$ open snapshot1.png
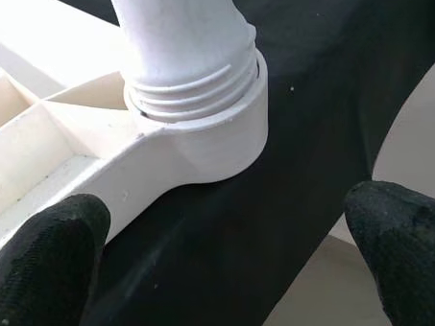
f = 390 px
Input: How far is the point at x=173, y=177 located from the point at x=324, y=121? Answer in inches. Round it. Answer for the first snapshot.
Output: 4 inches
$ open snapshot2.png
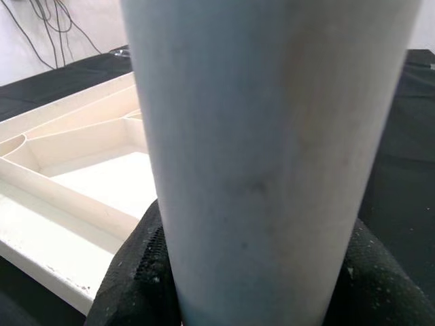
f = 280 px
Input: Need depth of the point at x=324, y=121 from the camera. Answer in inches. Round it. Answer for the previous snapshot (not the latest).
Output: 9 inches
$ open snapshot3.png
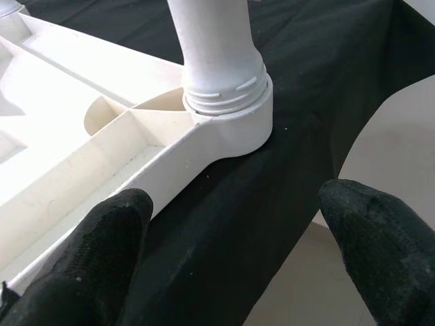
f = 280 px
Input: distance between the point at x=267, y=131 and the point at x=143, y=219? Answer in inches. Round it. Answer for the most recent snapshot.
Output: 6 inches
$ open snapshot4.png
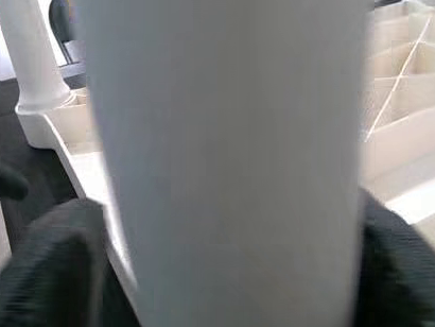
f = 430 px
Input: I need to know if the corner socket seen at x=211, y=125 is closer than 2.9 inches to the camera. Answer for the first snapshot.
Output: no
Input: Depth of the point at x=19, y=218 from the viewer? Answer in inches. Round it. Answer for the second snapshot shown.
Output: 8 inches
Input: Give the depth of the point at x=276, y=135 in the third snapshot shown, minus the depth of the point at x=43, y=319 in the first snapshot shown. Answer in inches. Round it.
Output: 6 inches
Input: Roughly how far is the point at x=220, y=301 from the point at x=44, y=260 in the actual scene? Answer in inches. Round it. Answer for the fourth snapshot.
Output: 1 inch
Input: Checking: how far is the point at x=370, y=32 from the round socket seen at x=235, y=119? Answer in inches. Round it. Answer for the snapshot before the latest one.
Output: 9 inches
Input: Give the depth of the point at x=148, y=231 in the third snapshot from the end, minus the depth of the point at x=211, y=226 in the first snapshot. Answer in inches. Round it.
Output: -4 inches
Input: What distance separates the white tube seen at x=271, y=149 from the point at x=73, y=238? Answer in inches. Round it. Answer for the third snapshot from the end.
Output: 7 inches
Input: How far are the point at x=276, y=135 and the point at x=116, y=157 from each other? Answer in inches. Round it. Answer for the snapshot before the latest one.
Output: 5 inches
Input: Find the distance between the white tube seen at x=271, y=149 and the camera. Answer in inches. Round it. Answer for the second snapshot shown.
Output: 2 inches
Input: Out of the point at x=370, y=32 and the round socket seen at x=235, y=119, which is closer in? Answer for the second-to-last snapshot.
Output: the round socket seen at x=235, y=119
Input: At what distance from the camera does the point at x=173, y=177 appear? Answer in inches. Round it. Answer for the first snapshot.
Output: 7 inches
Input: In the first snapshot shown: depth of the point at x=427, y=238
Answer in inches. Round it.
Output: 3 inches
